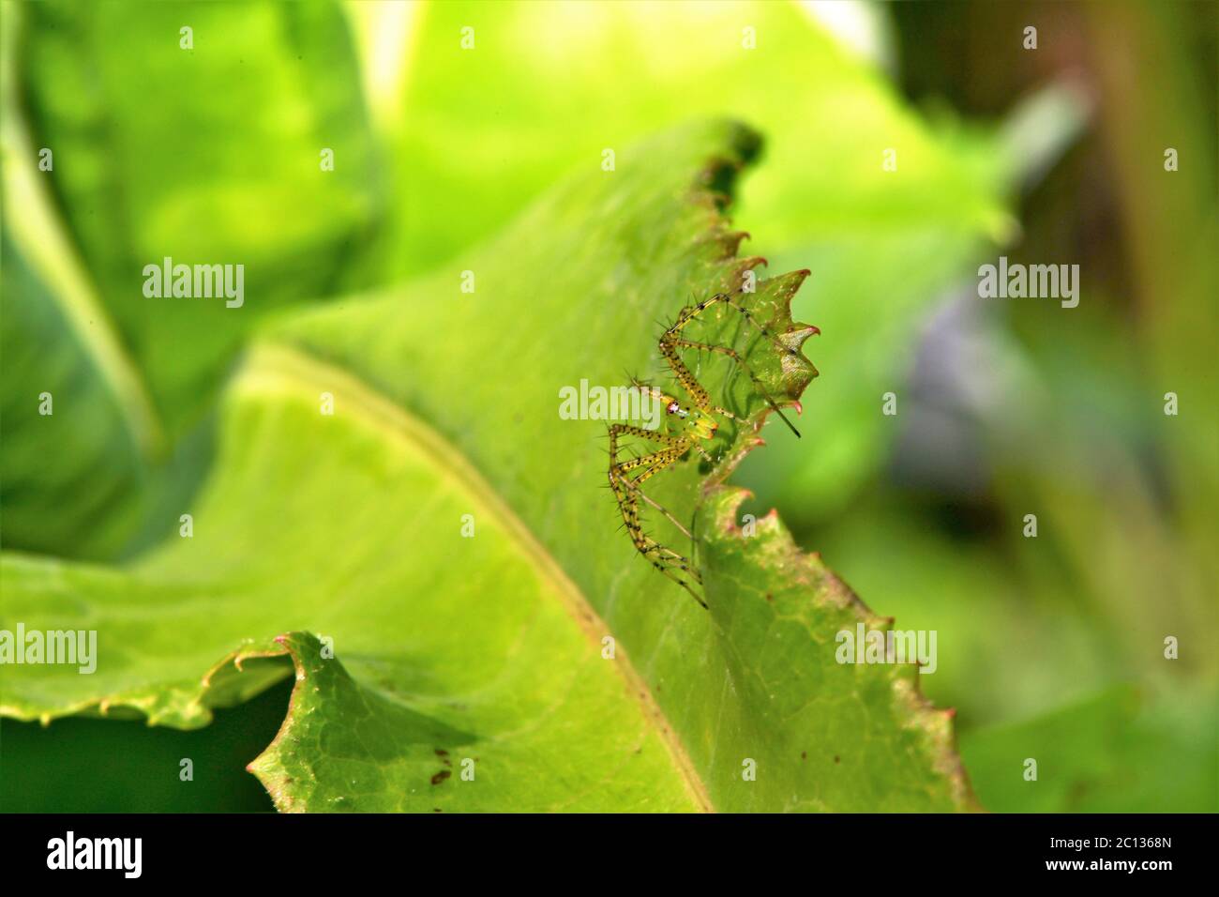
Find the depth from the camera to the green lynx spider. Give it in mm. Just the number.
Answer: 213
